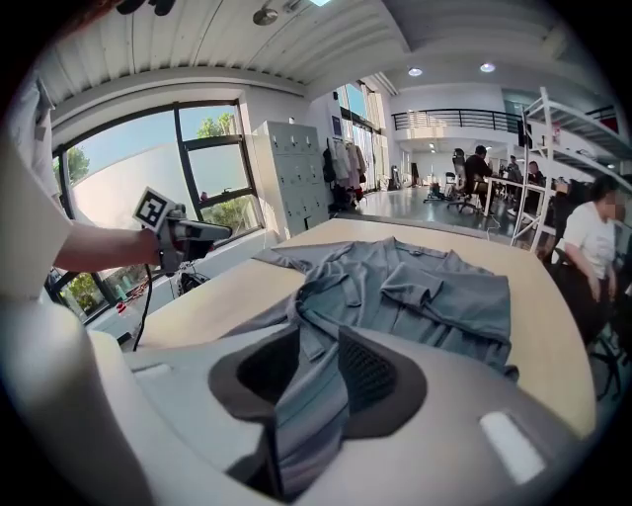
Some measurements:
Query: Is point (217, 210) nearer than 100 cm to the camera or not?
Result: no
Query: Along the viewing direction, how far away is point (318, 184)? I need it in cm. No need to be exact.
Result: 226 cm
Query: Where along the depth axis is point (337, 240), counting from the camera? I need it in cm. No need to be exact.
Result: 59 cm
Query: Give me the range from the camera to point (444, 333). I need it in cm. No need to be exact.
Result: 17 cm
